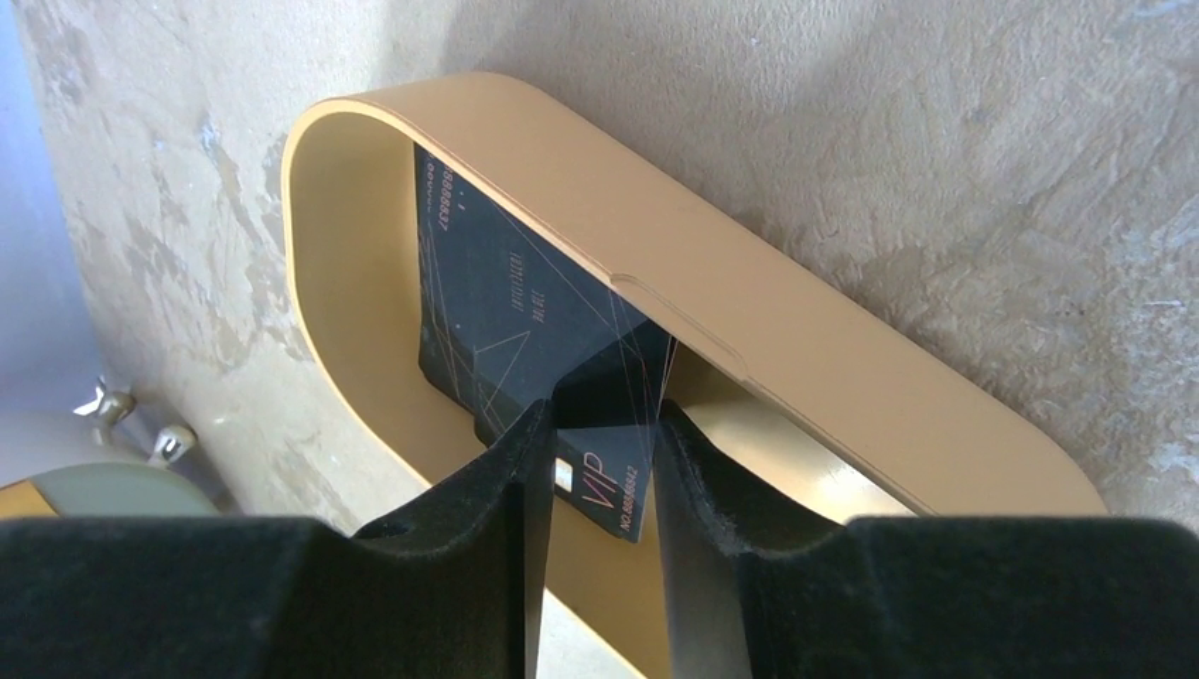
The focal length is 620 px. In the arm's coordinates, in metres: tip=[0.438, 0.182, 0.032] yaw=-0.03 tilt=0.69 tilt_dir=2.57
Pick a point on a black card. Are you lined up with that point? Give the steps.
Black card: at (535, 335)
Where the gripper would land if lowered vertically: (604, 412)
Error right in the picture ~ -0.017 m
Error up in the picture ~ 0.019 m
Picture right, in the arm's axes = (cos(yaw), sin(yaw)) = (cos(-0.03), sin(-0.03)) = (1.000, -0.030)
Picture up, in the arm's axes = (-sin(yaw), cos(yaw)) = (0.030, 1.000)
Move = error right * picture right + error up * picture up = -0.017 * (1.000, -0.030) + 0.019 * (0.030, 1.000) = (-0.016, 0.020) m
Goal = tip + move = (0.438, 0.182) + (-0.016, 0.020) = (0.422, 0.202) m
Distance to move = sqrt((-0.016)**2 + 0.020**2) = 0.026 m
Lined up (within 0.02 m)? 0.026 >= 0.02, so no
